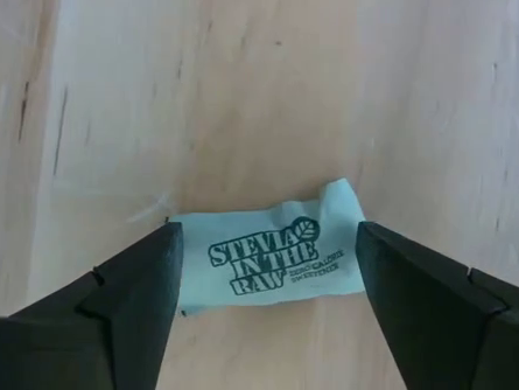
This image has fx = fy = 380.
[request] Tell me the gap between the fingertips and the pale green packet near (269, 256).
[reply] 5 mm.
